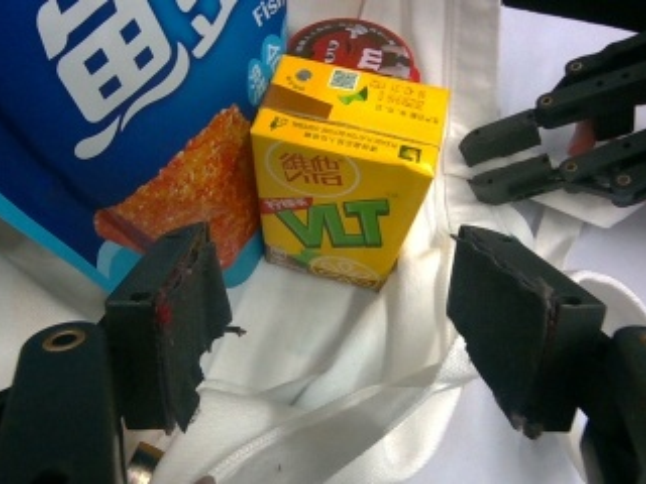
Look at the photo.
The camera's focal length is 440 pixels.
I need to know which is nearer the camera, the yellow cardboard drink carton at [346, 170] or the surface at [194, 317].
The surface at [194, 317].

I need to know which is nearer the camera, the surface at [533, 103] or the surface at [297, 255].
The surface at [297, 255].

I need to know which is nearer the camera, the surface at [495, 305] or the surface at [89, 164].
The surface at [495, 305].

